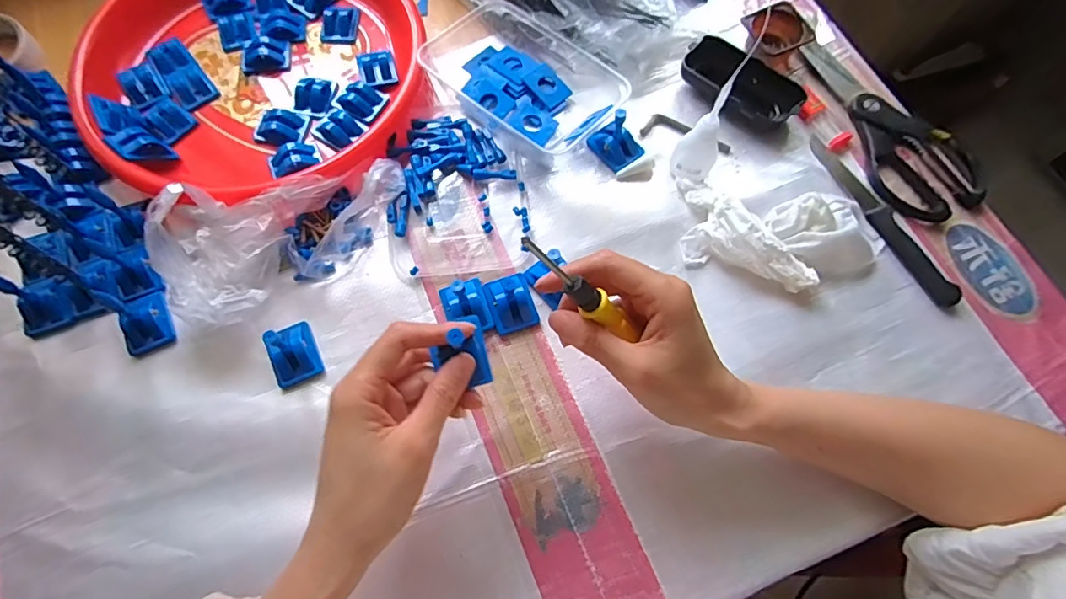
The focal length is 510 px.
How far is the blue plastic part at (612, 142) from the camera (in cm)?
43.5
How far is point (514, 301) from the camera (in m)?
0.39
